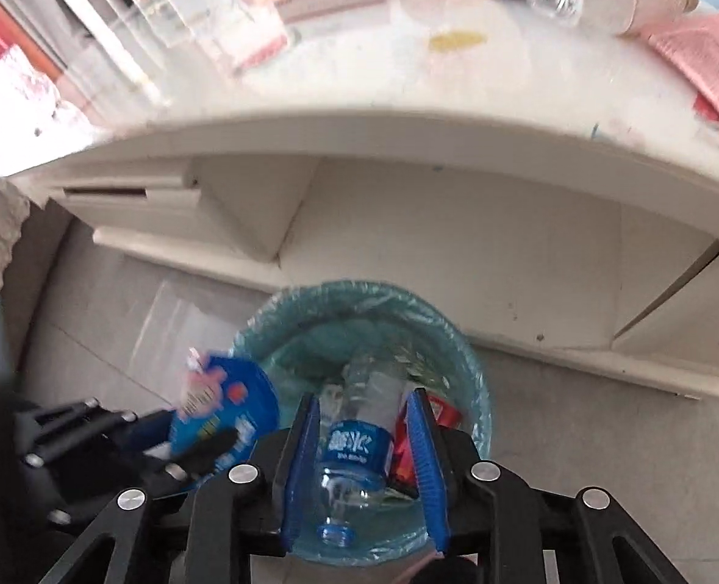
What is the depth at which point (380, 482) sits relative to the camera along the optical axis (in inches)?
11.72

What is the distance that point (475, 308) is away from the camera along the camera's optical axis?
1.544 feet

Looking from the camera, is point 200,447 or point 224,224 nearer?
point 200,447

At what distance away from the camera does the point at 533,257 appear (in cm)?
47.7

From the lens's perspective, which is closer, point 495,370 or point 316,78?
point 316,78

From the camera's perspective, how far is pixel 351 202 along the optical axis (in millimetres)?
587

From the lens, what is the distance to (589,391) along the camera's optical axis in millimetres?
463

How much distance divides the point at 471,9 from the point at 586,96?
0.369 ft

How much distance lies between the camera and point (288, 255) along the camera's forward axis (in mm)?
576

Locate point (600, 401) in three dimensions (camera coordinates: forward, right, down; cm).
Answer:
(45.4, 35.7, 15.8)

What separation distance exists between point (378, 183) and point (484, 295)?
10.00 inches

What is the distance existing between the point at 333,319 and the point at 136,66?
370 mm

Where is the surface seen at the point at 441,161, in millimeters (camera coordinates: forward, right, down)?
(184, 42, -69)

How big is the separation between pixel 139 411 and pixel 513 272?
746 millimetres

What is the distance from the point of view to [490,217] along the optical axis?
517 millimetres

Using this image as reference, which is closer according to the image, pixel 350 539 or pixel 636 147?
pixel 636 147

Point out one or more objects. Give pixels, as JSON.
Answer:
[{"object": "clear plastic bottle", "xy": [357, 431]}, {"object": "red packet", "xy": [439, 410]}]

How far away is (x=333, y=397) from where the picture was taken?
1.429 ft
